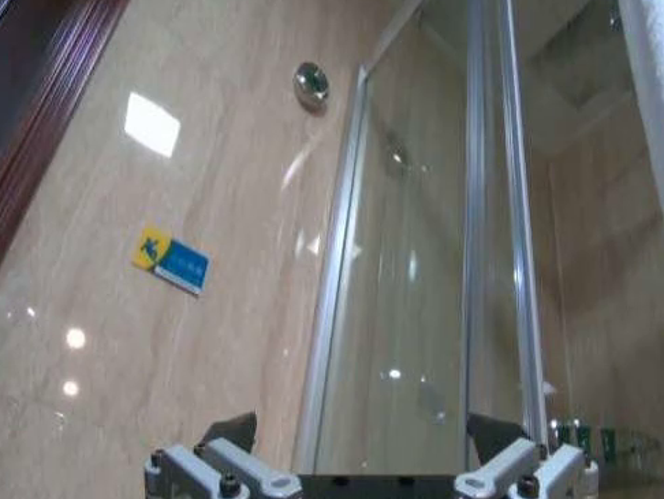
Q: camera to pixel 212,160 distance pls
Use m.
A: Around 0.915m.
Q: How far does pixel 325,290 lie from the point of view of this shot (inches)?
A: The depth is 37.1in.
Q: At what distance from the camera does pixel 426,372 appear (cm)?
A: Somewhere near 62.3cm.
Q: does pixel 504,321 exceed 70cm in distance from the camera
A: No
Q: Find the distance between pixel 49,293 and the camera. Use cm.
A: 68.6cm from the camera.
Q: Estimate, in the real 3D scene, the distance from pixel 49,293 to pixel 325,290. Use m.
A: About 0.490m apart.
